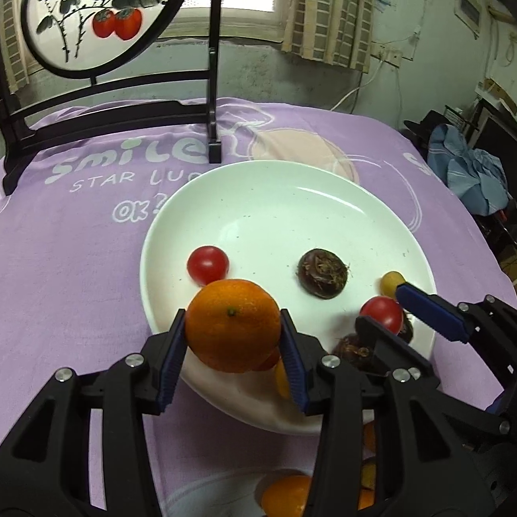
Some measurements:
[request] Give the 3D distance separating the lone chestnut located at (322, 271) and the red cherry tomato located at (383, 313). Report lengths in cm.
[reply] 6.4 cm
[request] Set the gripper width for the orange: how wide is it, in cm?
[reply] 4.2 cm
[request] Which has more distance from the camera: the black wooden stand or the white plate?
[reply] the black wooden stand
